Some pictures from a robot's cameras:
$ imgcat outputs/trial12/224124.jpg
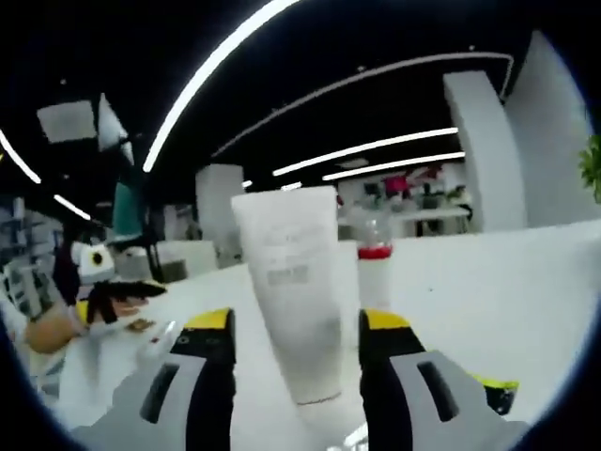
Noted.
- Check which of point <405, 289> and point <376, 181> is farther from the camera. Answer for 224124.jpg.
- Point <376, 181> lies farther out.
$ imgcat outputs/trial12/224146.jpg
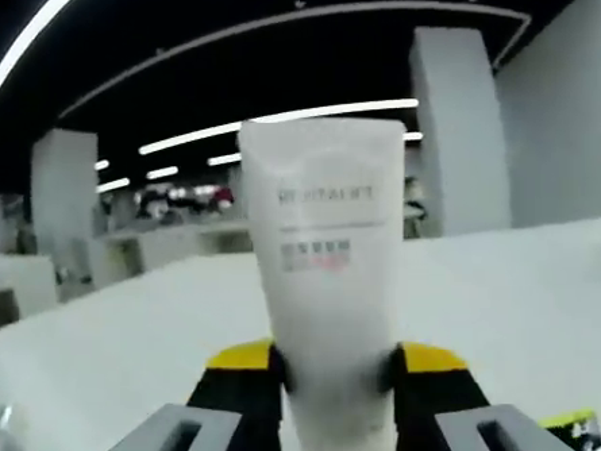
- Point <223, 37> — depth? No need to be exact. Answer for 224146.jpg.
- It's 8 ft away.
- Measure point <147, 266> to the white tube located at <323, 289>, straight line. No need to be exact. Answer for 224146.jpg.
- Around 10 ft.
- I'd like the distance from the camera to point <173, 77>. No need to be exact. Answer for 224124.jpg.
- I'd say 5 ft.
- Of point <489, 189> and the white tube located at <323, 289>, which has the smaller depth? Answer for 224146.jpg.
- The white tube located at <323, 289>, by the look of it.
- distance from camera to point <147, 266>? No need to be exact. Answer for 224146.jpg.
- Maybe 9 ft.
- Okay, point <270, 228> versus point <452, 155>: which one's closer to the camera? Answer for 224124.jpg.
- Point <270, 228> is in front.
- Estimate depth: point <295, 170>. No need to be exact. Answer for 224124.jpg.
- Point <295, 170> sits about 17 ft away.
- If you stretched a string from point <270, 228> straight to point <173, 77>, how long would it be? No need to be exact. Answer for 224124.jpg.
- It's about 10 ft.
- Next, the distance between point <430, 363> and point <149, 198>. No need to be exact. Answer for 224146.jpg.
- About 17 ft, straight-line.
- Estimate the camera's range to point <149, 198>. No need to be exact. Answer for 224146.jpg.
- It's 14 ft away.
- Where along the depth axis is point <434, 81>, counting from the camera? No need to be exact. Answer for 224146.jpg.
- I'd estimate 7 ft.
